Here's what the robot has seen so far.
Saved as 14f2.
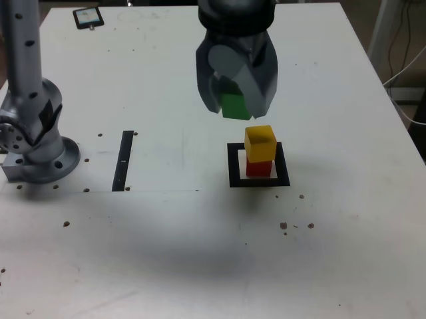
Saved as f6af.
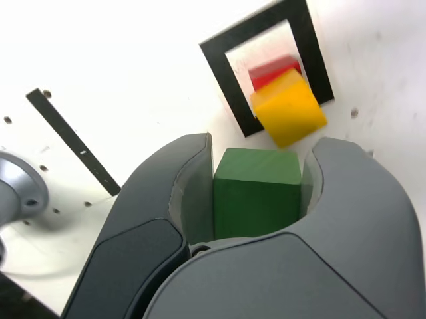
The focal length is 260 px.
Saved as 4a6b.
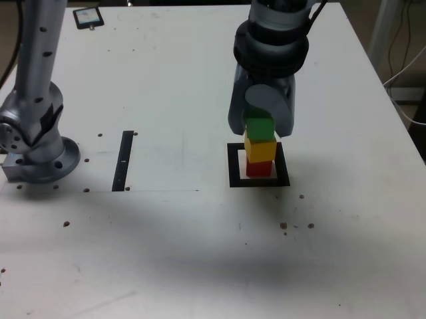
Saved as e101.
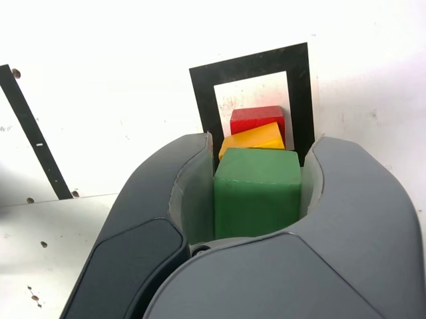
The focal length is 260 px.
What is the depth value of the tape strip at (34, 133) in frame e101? The depth is 272 mm.
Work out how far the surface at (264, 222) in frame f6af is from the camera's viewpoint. It's about 119 mm away.
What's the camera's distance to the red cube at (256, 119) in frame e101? 192 mm from the camera.
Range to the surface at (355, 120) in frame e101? The depth is 219 mm.
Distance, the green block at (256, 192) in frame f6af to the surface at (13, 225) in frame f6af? About 415 mm.
